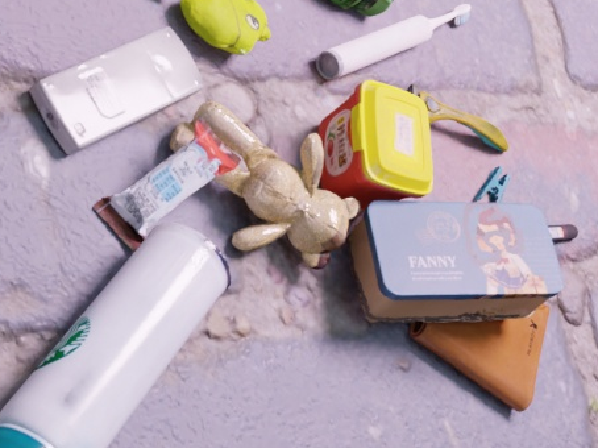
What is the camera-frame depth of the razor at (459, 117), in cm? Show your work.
Edge pixels: (410, 93), (505, 138)
Physical span across the line of sight ≈ 9.8 cm
Span in the image = √((505 − 410)² + (138 − 93)²) = 105 px
Focal length ≈ 1210 px
Depth = focal length × physical span / span in the image = 1210 × 9.8 / 105 = 112.9 cm
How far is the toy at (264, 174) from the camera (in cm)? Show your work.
Edge pixels: (210, 101), (319, 268)
Physical span across the line of sight ≈ 15.2 cm
Span in the image = √((319 − 210)² + (268 − 101)²) = 199 px
Depth = focal length × physical span / span in the image = 1210 × 15.2 / 199 = 92.4 cm
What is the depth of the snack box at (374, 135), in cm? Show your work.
Edge pixels: (364, 81), (364, 206)
Physical span across the line of sight ≈ 10.2 cm
Span in the image = 206 − 81 = 125 px
Depth = focal length × physical span / span in the image = 1210 × 10.2 / 125 = 98.7 cm
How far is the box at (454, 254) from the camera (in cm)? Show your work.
Edge pixels: (351, 260), (557, 256)
Physical span across the line of sight ≈ 16.8 cm
Span in the image = √((557 − 351)² + (260 − 256)²) = 206 px
Depth = focal length × physical span / span in the image = 1210 × 16.8 / 206 = 98.7 cm
